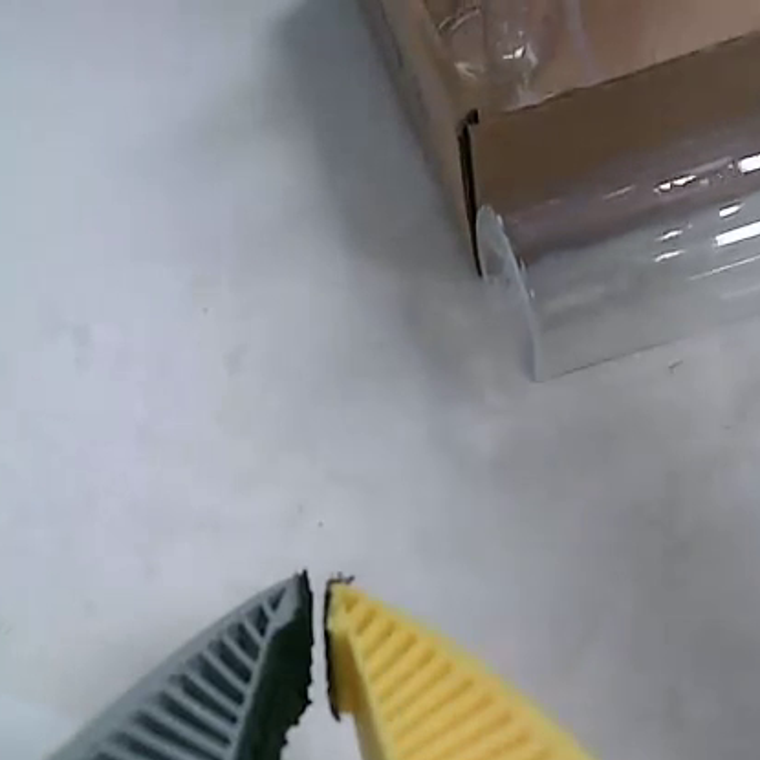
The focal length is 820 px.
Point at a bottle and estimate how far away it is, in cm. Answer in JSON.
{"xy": [748, 220], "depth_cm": 21.3}
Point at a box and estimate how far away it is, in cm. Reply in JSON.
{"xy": [497, 156], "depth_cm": 18.4}
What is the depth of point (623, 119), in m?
0.182
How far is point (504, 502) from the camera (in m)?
0.190
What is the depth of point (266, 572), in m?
0.191
